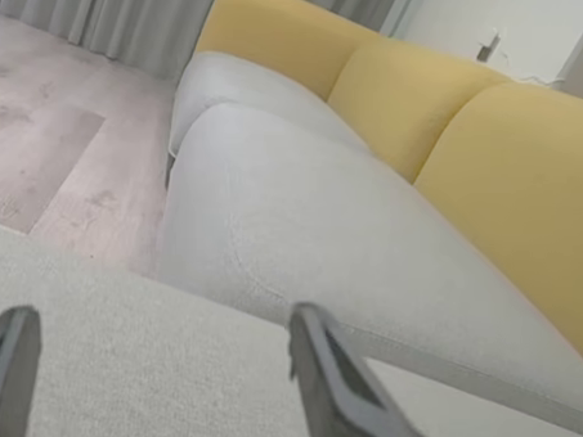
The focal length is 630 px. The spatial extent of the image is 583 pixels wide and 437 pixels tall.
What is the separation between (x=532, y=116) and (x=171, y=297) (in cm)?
117.4

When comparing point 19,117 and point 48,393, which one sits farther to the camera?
point 19,117

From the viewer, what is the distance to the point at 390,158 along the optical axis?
1964 millimetres

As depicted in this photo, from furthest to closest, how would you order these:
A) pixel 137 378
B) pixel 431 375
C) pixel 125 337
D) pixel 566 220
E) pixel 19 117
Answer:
pixel 19 117 → pixel 566 220 → pixel 431 375 → pixel 125 337 → pixel 137 378

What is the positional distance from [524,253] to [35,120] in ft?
4.882

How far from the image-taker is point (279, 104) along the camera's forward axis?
1893mm

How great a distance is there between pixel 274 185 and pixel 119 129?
147.5cm

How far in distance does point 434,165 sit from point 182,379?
4.835 feet

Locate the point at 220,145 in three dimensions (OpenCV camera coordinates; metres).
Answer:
(-0.139, -0.142, 1.239)

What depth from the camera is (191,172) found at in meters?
1.200

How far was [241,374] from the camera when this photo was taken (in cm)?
40.2

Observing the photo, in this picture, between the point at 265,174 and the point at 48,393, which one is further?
the point at 265,174

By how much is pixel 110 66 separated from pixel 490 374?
304.8 cm

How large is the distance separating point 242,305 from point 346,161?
792mm

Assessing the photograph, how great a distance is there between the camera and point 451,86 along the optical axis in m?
1.867

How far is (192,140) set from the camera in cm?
145.5

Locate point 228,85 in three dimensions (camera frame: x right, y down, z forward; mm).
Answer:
(-197, -407, 1963)

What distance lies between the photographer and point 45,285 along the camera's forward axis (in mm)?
398

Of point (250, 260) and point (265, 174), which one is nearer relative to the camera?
point (250, 260)

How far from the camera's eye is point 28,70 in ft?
8.306

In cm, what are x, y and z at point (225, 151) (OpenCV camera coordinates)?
(-12.6, -12.9, 120.8)

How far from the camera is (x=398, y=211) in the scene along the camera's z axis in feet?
3.891

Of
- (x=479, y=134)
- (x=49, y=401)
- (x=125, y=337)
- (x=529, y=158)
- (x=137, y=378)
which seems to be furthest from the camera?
(x=479, y=134)
